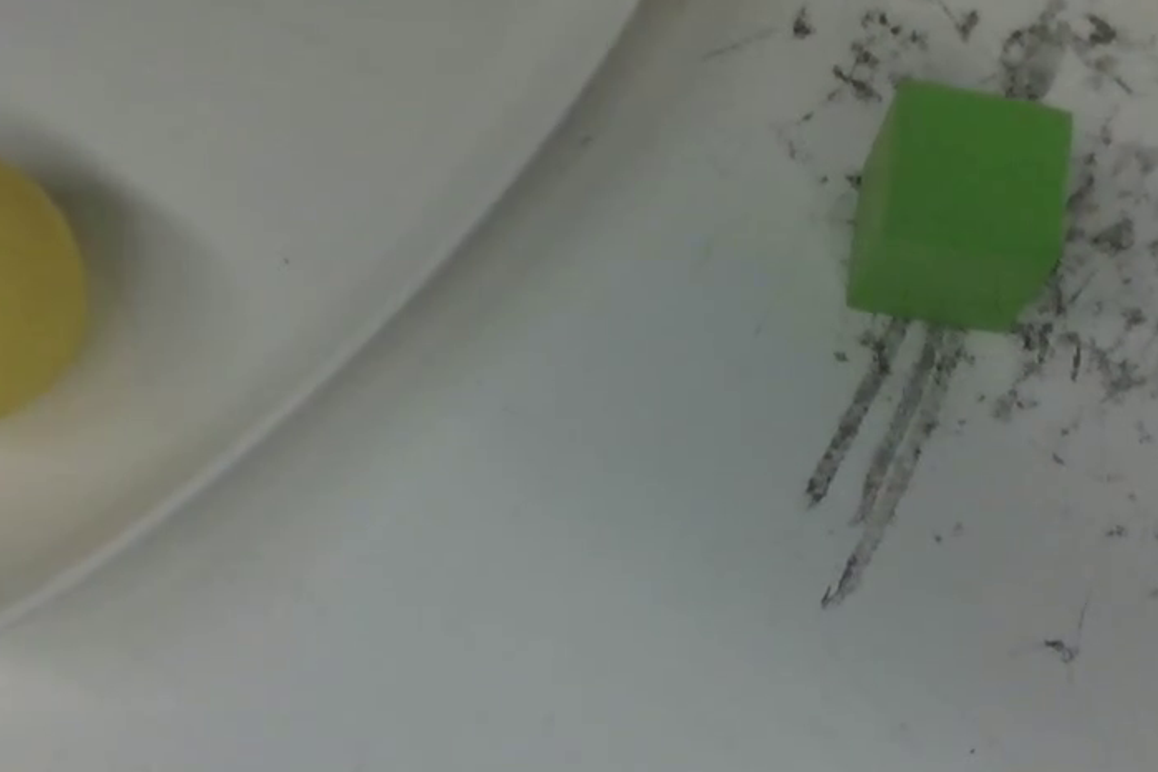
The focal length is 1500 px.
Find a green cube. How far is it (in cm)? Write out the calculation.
Pixel: (955, 259)
Edge pixels: (942, 323), (982, 94)
Span in the image = sqrt((982 - 942)^2 + (323 - 94)^2) = 232 px
Actual span: about 4.6 cm
Distance from the camera = focal length * actual span / span in the image = 1500 * 4.6 / 232 = 29.7 cm
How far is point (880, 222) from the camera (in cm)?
29.5
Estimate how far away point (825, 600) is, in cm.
30.5
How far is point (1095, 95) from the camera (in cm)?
33.9
